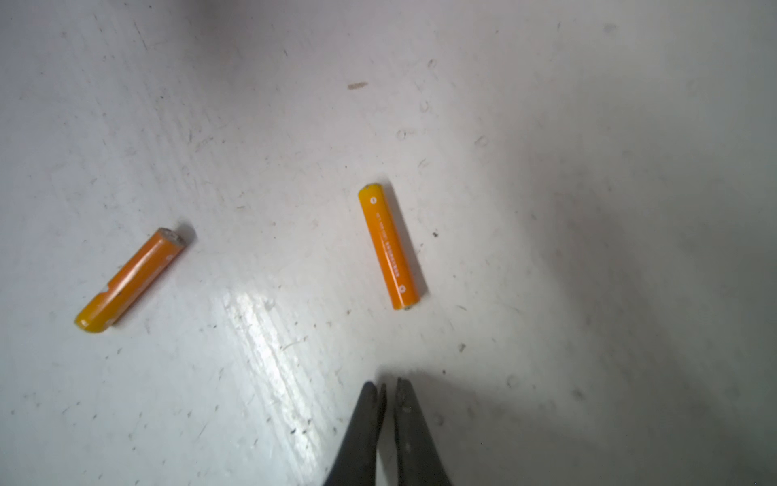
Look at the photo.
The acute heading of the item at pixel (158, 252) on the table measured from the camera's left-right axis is 48°.
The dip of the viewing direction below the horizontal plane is 82°.
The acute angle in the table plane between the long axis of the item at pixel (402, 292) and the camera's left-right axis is 71°.
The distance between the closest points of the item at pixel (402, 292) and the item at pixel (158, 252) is 70 millimetres.
